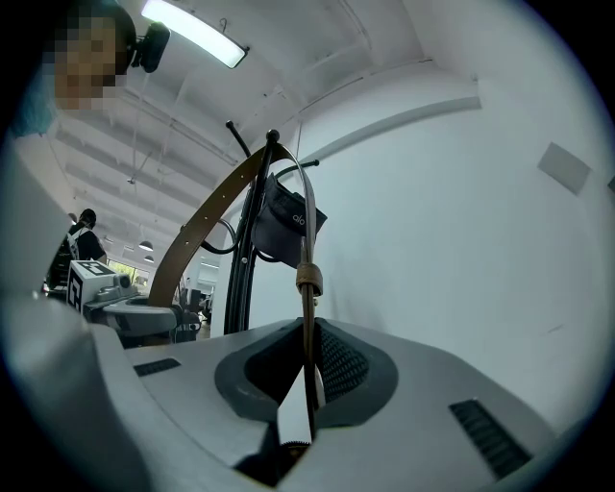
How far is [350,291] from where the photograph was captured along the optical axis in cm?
51.7

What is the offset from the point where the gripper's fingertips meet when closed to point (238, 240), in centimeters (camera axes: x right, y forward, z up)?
(-14.8, 19.4, 6.6)

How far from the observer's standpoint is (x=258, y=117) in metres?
1.467

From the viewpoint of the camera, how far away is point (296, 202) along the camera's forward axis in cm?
27.0

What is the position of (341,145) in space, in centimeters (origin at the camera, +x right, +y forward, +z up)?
(20.1, 78.9, 63.2)

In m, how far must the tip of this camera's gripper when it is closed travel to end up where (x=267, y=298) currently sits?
0.728

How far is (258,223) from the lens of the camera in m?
0.281

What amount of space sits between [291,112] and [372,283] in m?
2.010

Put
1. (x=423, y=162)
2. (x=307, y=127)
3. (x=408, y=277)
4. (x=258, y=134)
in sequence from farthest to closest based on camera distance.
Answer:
(x=258, y=134) → (x=307, y=127) → (x=423, y=162) → (x=408, y=277)

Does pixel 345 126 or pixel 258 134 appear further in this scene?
pixel 258 134

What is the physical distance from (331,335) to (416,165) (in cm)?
72.9

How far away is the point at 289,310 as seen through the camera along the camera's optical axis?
0.645m

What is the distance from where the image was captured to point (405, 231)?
1.519 ft

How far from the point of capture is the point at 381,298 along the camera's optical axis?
0.443 m

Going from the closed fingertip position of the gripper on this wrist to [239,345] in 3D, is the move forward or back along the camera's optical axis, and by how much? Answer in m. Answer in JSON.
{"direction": "back", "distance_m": 0.042}

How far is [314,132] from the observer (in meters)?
0.978

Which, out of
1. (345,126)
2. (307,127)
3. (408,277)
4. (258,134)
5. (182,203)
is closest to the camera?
(408,277)

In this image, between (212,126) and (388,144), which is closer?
(388,144)

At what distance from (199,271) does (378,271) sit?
4.091 metres

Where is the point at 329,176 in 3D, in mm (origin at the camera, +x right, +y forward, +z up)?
(114, 782, 404)

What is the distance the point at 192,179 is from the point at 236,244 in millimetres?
3593

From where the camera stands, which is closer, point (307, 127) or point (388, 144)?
point (388, 144)

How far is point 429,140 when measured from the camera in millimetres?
476

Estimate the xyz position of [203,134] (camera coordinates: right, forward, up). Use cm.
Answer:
(-168.2, 164.7, 178.8)

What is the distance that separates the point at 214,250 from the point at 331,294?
446mm

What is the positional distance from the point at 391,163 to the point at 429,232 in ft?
1.219

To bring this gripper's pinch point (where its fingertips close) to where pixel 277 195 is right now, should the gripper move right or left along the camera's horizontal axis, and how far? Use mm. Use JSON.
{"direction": "left", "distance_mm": 57}
